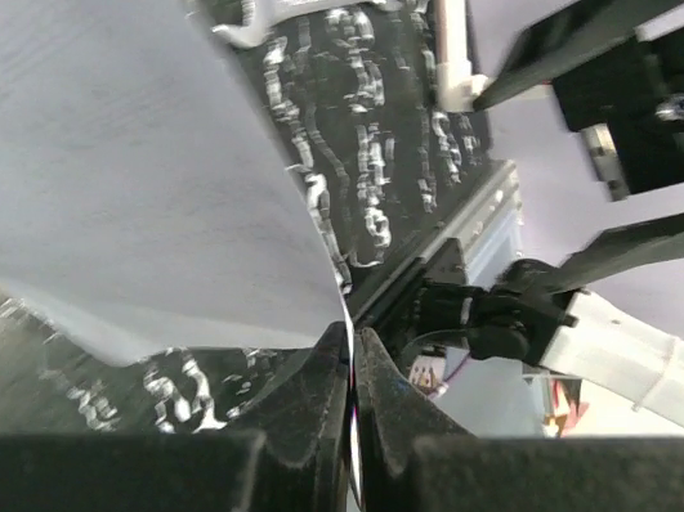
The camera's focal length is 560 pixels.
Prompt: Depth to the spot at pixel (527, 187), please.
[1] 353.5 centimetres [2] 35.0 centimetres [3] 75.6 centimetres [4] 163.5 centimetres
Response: [3] 75.6 centimetres

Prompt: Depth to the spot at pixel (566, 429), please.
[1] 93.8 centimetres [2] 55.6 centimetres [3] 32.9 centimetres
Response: [1] 93.8 centimetres

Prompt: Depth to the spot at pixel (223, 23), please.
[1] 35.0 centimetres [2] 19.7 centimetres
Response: [1] 35.0 centimetres

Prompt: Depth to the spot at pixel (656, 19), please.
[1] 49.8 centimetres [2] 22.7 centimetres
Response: [2] 22.7 centimetres

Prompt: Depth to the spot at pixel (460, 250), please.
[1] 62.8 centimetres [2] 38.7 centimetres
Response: [1] 62.8 centimetres

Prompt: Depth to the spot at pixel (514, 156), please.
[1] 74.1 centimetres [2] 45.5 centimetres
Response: [1] 74.1 centimetres

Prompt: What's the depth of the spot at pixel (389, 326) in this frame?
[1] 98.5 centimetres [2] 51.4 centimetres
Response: [2] 51.4 centimetres

